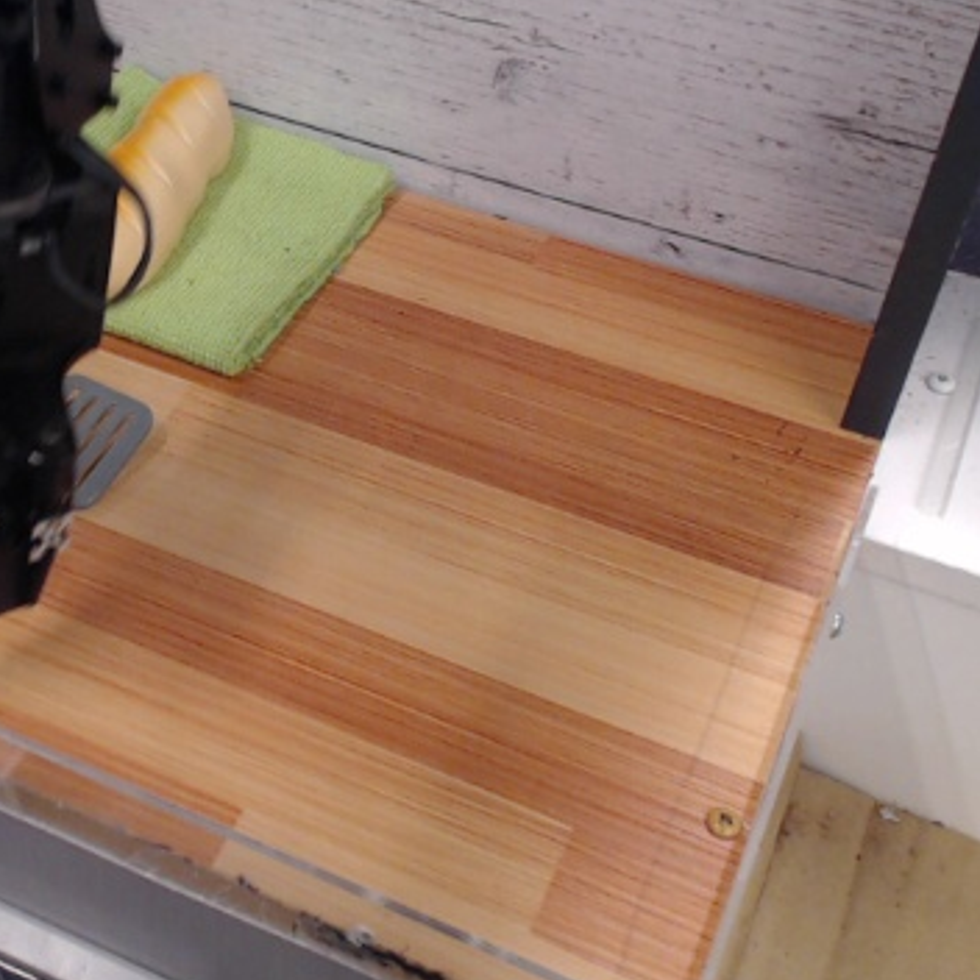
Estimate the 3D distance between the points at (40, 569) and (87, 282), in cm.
7.0
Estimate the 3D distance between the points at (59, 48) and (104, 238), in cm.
5.4
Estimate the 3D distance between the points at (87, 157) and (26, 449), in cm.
7.1
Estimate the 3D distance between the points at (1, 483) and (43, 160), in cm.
7.3
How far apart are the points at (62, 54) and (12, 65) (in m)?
0.011
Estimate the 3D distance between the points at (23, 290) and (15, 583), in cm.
7.3
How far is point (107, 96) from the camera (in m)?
0.384
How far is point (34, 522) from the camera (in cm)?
37.3
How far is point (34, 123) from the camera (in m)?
0.361
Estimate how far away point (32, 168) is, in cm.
37.4
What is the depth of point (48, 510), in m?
0.375
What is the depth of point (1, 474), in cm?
37.7
